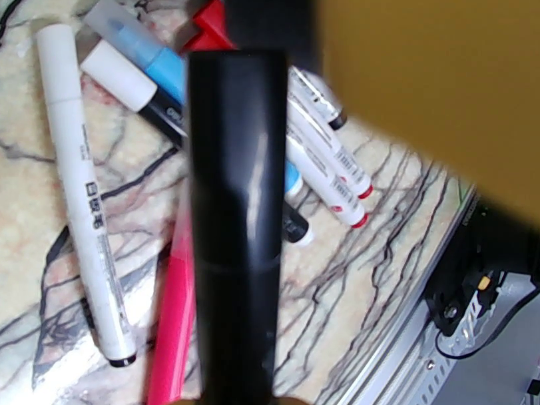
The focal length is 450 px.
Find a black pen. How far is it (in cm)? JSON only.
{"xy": [236, 189], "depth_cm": 5.8}
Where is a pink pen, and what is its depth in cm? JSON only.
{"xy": [173, 322], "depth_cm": 19.1}
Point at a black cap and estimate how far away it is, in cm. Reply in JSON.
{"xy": [238, 136], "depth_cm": 5.5}
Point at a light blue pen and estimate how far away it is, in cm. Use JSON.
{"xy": [154, 59], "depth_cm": 17.8}
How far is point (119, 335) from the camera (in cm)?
17.2
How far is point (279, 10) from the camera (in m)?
0.080
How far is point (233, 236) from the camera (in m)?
0.060
